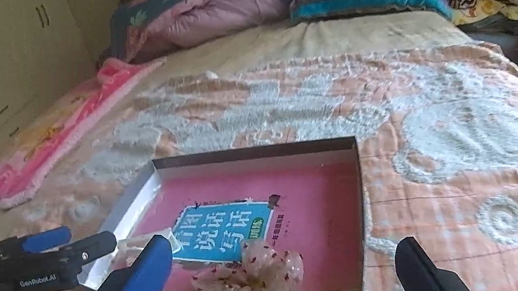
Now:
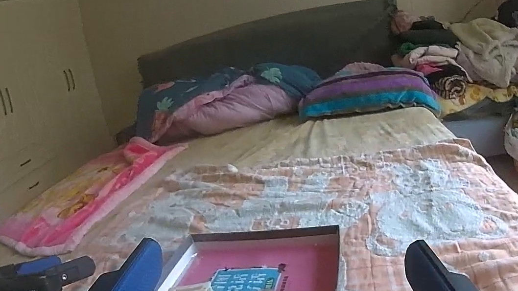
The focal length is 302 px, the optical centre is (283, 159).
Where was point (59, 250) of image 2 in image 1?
[20, 200]
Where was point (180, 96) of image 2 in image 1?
[155, 7]
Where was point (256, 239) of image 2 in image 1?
[239, 160]
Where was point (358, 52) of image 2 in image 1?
out of view
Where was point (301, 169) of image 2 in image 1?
[295, 70]
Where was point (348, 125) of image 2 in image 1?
[349, 26]
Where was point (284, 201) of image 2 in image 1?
[275, 108]
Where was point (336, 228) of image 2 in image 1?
[350, 141]
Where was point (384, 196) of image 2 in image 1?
[407, 101]
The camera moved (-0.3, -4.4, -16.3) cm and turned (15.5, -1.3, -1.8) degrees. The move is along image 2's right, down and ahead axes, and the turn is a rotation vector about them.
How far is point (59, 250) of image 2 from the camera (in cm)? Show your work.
Same point in image 1: (20, 200)
Lens distortion: too large to triangulate
Depth by eye ≈ 65.2 cm
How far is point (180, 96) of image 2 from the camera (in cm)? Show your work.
Same point in image 1: (155, 7)
Lens distortion: too large to triangulate
Depth by eye ≈ 150.1 cm
